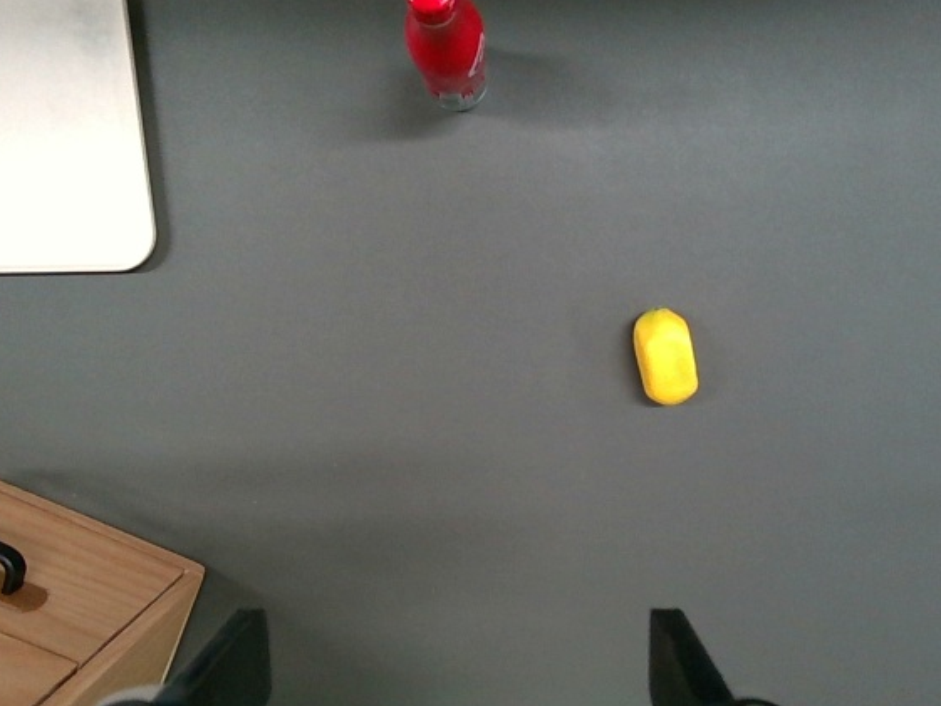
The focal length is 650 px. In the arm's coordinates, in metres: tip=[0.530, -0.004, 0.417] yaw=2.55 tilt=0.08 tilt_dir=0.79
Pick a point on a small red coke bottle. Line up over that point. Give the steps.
Small red coke bottle: pixel (445, 29)
Where the gripper would land: (490, 362)
Gap right in the picture ≈ -0.018 m
Gap up in the picture ≈ 0.223 m
Picture right, in the arm's axes = (cos(yaw), sin(yaw)) = (cos(2.55), sin(2.55)) = (-0.830, 0.558)
Picture up, in the arm's axes = (-sin(yaw), cos(yaw)) = (-0.558, -0.830)
Move = gap right × picture right + gap up × picture up = -0.018 × (-0.830, 0.558) + 0.223 × (-0.558, -0.830) = (-0.109, -0.195) m
New position = tip + move = (0.530, -0.004) + (-0.109, -0.195) = (0.421, -0.199) m
Length of the move = √((-0.109)² + (-0.195)²) = 0.223 m
Already lined up (within 0.02 m)? 0.223 ≥ 0.02, so no
